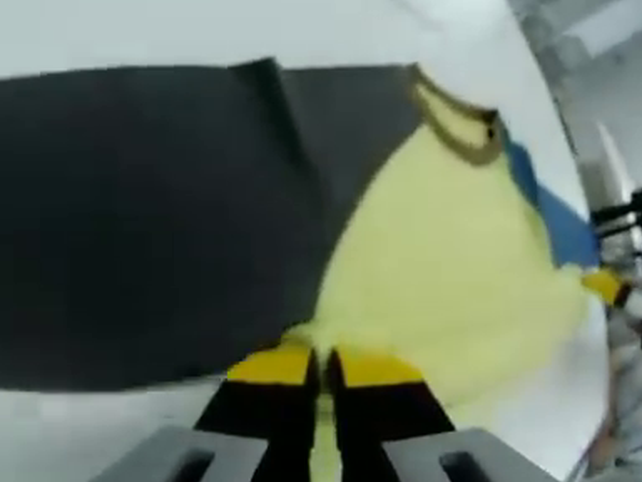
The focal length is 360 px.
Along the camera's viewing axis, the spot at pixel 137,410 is 4.1 in out.
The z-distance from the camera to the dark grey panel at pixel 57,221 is 4.0 in.
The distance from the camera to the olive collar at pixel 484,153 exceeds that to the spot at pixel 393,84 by 1.9 in.
